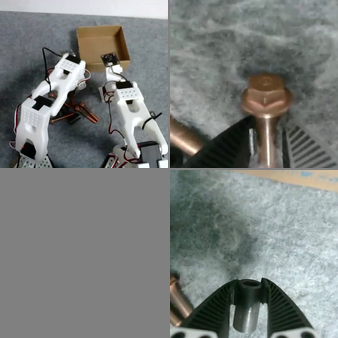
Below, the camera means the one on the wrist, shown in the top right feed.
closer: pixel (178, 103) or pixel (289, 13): pixel (289, 13)
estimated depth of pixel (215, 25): 0.09 meters
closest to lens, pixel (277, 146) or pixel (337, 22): pixel (337, 22)
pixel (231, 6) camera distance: 0.09 meters
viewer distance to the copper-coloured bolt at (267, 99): 0.09 meters
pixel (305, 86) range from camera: 0.10 meters
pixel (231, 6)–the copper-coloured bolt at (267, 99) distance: 0.03 meters
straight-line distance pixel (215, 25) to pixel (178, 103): 0.04 meters
